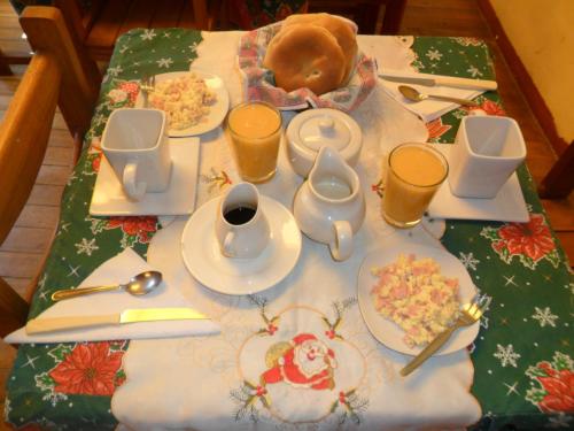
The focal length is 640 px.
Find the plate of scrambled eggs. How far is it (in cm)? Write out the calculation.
Pixel: (415, 297)
Opposite edges: (361, 269), (478, 330)
Size in pixels = √((478 − 361)² + (330 − 269)²) = 132 px
True size ≈ 15.8 cm
Depth = focal length × true size / size in pixels = 640 × 15.8 / 132 = 76.6 cm
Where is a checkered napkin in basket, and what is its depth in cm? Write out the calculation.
Pixel: (301, 95)
Opposite edges: (238, 63), (369, 93)
Size in pixels = √((369 − 238)² + (93 − 63)²) = 134 px
True size ≈ 19.9 cm
Depth = focal length × true size / size in pixels = 640 × 19.9 / 134 = 95.0 cm
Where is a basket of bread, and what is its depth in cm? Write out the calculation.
Pixel: (307, 63)
Opposite edges: (238, 58), (375, 70)
Size in pixels = √((375 − 238)² + (70 − 58)²) = 138 px
True size ≈ 20.5 cm
Depth = focal length × true size / size in pixels = 640 × 20.5 / 138 = 95.1 cm
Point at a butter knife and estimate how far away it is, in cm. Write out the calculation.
Pixel: (111, 320)
Opposite edges: (26, 326), (208, 317)
Size in pixels = √((208 − 26)² + (326 − 317)²) = 182 px
True size ≈ 21.2 cm
Depth = focal length × true size / size in pixels = 640 × 21.2 / 182 = 74.5 cm
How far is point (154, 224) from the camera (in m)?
0.838
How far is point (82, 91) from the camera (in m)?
0.978
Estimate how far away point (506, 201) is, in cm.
86.7
